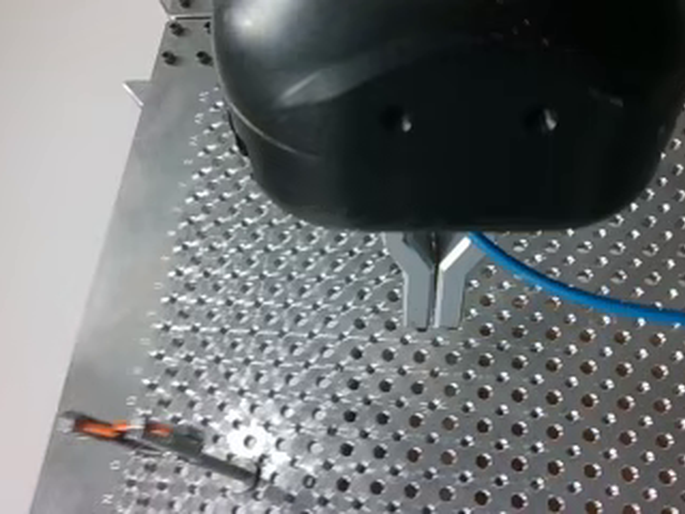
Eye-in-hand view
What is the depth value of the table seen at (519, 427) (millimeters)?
375 mm
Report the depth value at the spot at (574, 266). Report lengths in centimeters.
40.7 cm
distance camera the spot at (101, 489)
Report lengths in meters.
0.403 m
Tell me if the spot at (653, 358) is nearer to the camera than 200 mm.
No
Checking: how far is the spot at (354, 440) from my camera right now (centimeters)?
38.6 cm
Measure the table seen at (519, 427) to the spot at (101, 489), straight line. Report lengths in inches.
10.0 in
